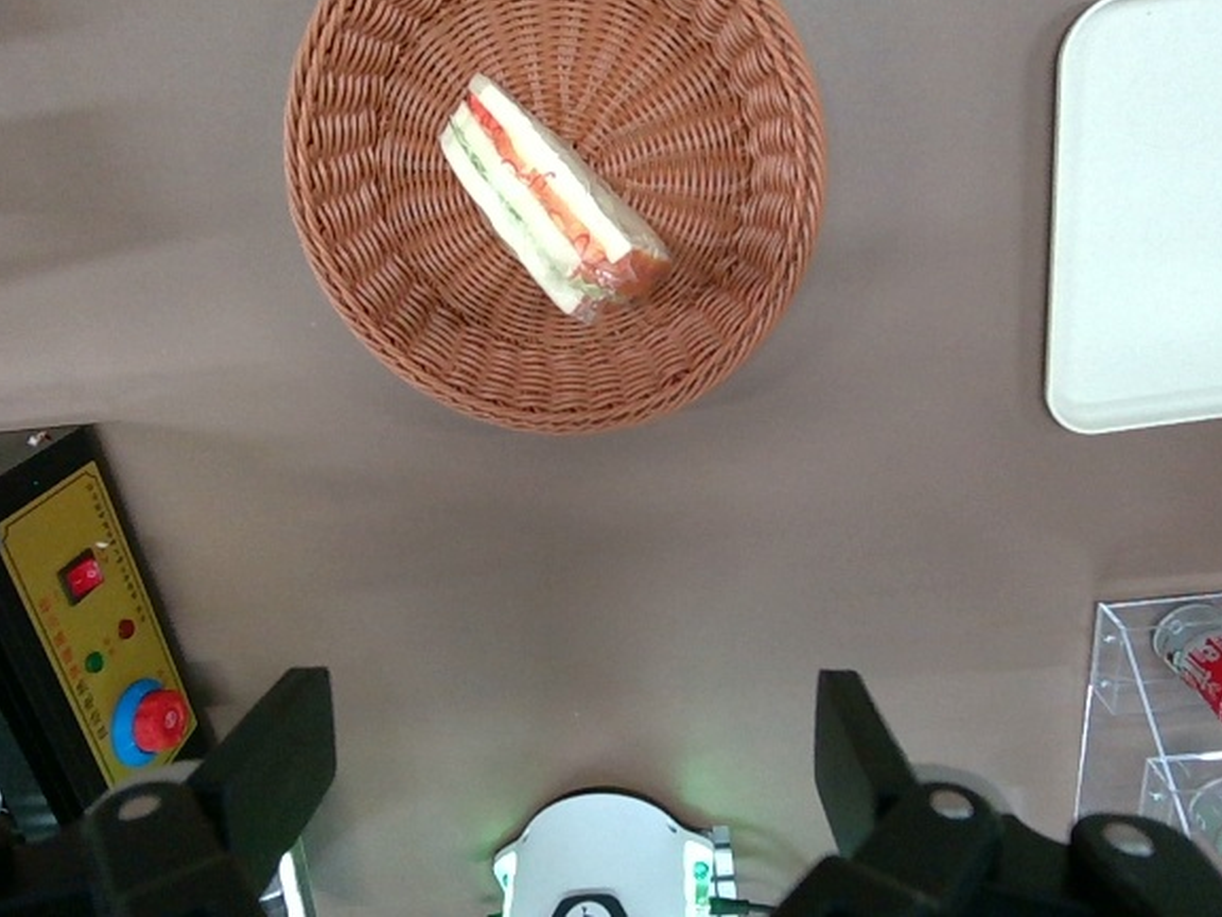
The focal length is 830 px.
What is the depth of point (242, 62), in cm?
47.3
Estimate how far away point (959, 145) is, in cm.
48.5
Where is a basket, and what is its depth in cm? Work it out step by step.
Position in the image: (629, 26)
Edges: (287, 165), (822, 165)
Apparent size = 822 − 287 = 535 px
True size ≈ 28.8 cm
Depth = focal length × true size ÷ apparent size = 830 × 28.8 ÷ 535 = 44.7 cm
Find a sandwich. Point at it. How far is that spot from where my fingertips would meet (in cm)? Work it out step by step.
Where the fingertips would meet: at (581, 682), depth ≈ 16.3 cm
Sandwich: at (582, 243), depth ≈ 39.2 cm
Forward = object depth − fingertip depth = 39.2 − 16.3 = 22.9 cm
Right of the fingertips ≈ -1.6 cm
Down from the fingertips ≈ -13.6 cm
Straight-line distance = √(forward² + right² + down²) = √(22.9² + (-1.6)² + (-13.6)²) = 26.7 cm
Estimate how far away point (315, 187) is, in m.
0.45
